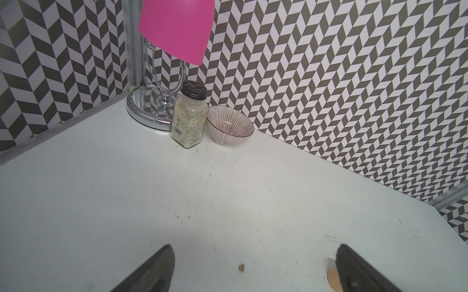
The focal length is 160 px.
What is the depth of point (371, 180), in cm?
61.8
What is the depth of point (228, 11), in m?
0.379
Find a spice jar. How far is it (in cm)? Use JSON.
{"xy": [190, 106], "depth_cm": 29.1}
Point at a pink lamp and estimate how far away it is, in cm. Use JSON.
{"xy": [176, 22], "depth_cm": 19.0}
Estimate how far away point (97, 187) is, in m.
0.228
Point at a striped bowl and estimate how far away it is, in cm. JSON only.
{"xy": [229, 126], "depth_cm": 42.4}
